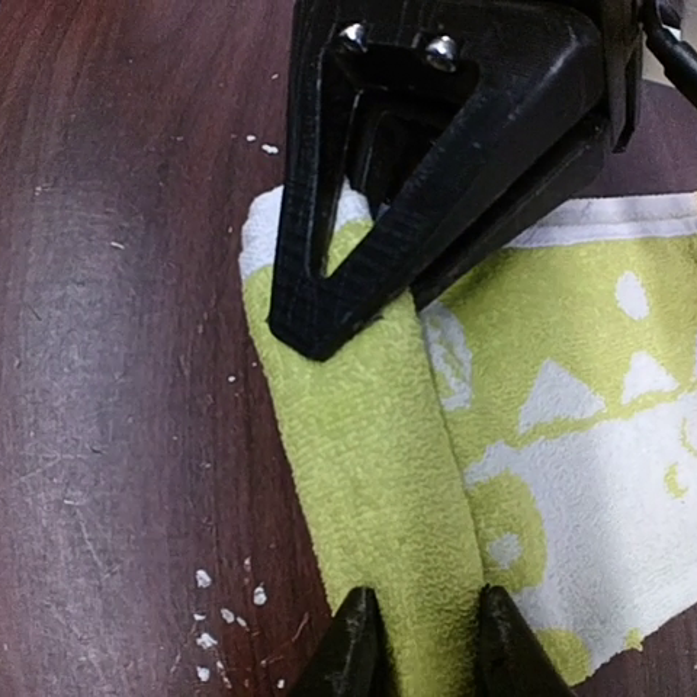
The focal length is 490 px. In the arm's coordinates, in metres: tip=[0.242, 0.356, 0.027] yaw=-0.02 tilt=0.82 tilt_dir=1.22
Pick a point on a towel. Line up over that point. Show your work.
Towel: pixel (585, 436)
Spot straight below the gripper: (428, 609)
Gap right in the picture ≈ 0.046 m
Gap up in the picture ≈ 0.039 m
Picture right, in the arm's axes = (cos(yaw), sin(yaw)) = (cos(-0.02), sin(-0.02)) = (1.000, -0.020)
Picture up, in the arm's axes = (-sin(yaw), cos(yaw)) = (0.020, 1.000)
Move = gap right × picture right + gap up × picture up = 0.046 × (1.000, -0.020) + 0.039 × (0.020, 1.000) = (0.047, 0.038) m
Goal = tip + move = (0.242, 0.356) + (0.047, 0.038) = (0.289, 0.394) m
Distance to move = √(0.047² + 0.038²) = 0.060 m
Lined up already (within 0.02 m)? 0.060 ≥ 0.02, so no
